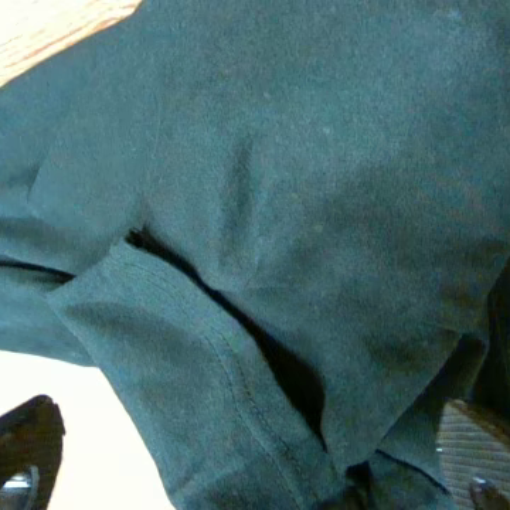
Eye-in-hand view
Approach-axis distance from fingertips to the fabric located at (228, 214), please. About 9 cm.
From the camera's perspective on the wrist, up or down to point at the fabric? Go up to aim at the fabric.
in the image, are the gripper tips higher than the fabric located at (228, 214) No.
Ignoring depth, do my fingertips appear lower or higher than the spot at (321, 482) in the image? In the image, the fingertips appear higher than the spot at (321, 482).
